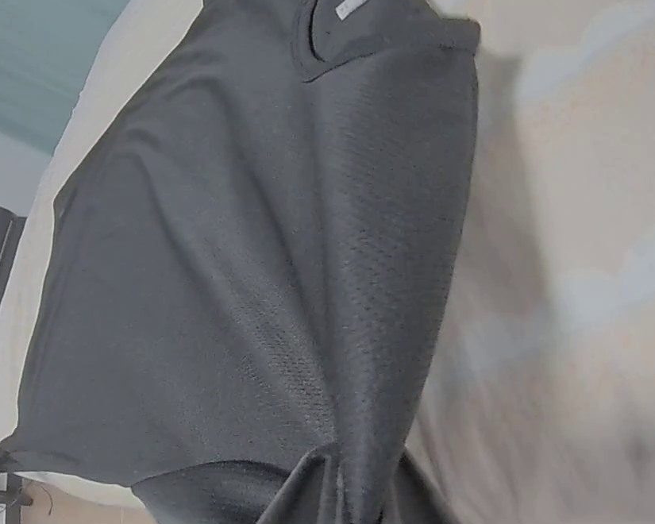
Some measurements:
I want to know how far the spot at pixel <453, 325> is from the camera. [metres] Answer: 0.12
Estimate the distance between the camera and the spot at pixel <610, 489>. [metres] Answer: 0.09
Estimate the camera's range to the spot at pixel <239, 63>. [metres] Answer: 0.26
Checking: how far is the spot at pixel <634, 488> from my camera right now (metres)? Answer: 0.08
